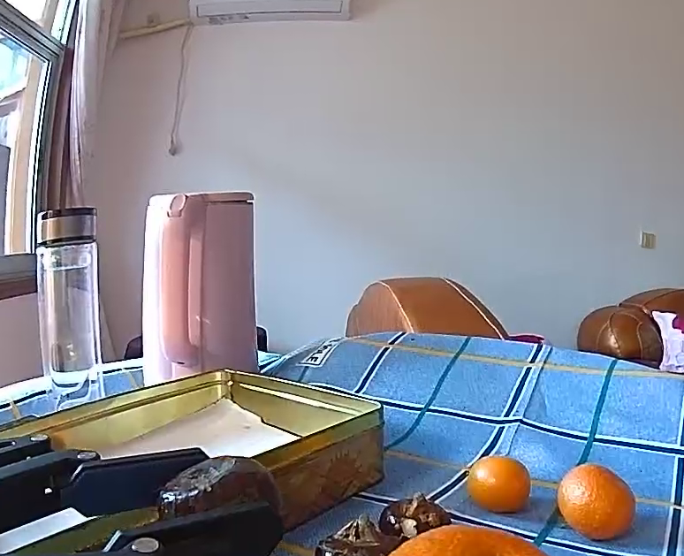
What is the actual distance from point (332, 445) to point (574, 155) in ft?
9.019

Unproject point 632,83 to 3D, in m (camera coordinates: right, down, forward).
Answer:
(1.526, -1.214, 2.653)

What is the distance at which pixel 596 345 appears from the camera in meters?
2.471

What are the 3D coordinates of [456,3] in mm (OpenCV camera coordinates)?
(498, -1497, 2603)

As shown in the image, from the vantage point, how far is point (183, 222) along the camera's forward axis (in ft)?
1.614

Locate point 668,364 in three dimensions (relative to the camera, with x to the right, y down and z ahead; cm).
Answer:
(144.9, 33.1, 209.3)

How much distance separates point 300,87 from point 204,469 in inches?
104.61

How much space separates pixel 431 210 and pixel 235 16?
1.450 metres

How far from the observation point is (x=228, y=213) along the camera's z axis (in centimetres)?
56.5

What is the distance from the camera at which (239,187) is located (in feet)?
8.639

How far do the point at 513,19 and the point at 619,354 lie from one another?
73.76 inches

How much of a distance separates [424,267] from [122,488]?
2.560m

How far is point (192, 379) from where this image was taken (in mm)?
464

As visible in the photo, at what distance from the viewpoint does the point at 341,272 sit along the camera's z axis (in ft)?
8.745

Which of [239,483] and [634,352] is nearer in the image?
[239,483]

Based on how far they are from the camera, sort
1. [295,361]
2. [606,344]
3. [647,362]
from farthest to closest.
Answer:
[606,344] → [647,362] → [295,361]

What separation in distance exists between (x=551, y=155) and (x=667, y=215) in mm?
775

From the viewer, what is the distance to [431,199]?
2659 mm

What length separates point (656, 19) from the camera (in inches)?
103.65

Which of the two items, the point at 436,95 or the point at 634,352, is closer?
the point at 634,352

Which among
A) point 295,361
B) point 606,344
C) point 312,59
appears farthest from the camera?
point 312,59

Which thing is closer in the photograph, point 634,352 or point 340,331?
point 634,352

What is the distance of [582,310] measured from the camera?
8.830 ft
